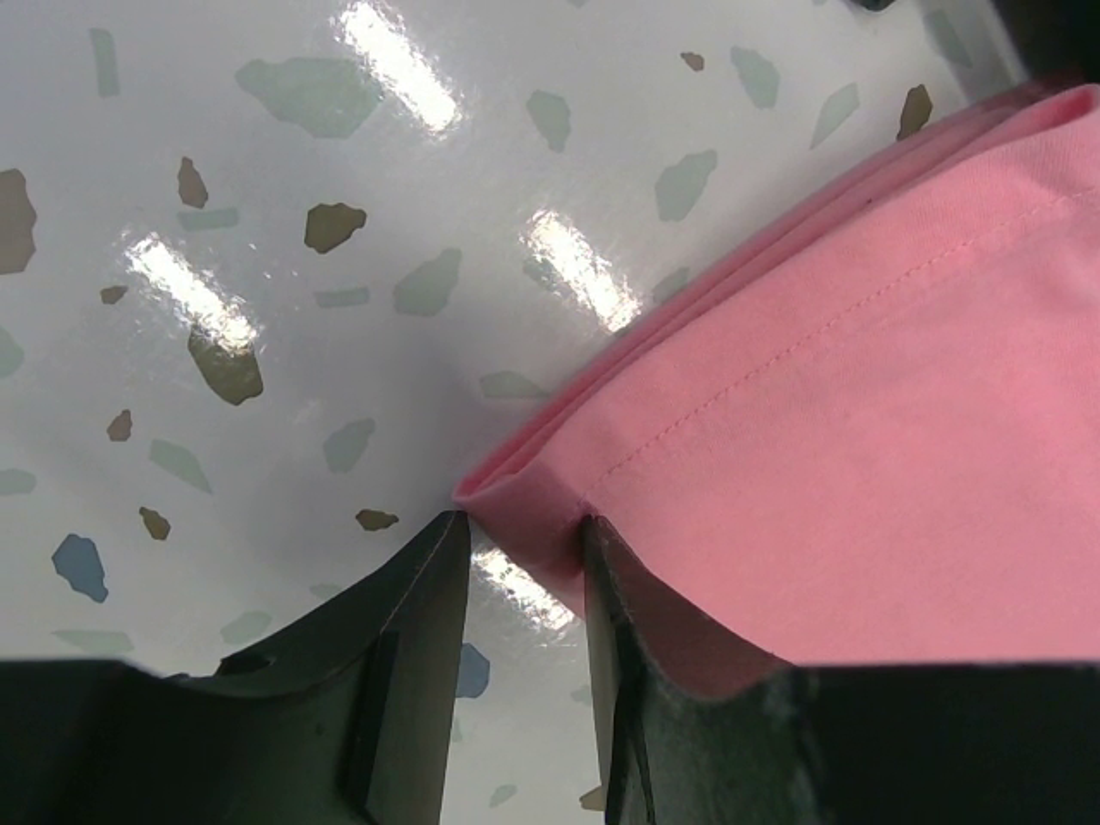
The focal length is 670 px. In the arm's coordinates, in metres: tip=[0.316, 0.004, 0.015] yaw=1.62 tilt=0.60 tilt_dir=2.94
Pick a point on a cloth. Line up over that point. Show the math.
Cloth: at (843, 442)
Going straight down, the gripper lands at: (523, 528)
Offset right in the image ≈ 0.078 m
Offset up in the image ≈ 0.015 m
Image right, in the arm's axes = (cos(yaw), sin(yaw)) = (cos(1.62), sin(1.62)) = (-0.049, 0.999)
Image up, in the arm's axes = (-sin(yaw), cos(yaw)) = (-0.999, -0.049)
Move = offset right × image right + offset up × image up = 0.078 × (-0.049, 0.999) + 0.015 × (-0.999, -0.049) = (-0.019, 0.077) m
Target = tip + move = (0.316, 0.004) + (-0.019, 0.077) = (0.297, 0.081) m
Length of the move = √((-0.019)² + 0.077²) = 0.079 m
Lined up to begin with (within 0.02 m)? 0.079 ≥ 0.02, so no
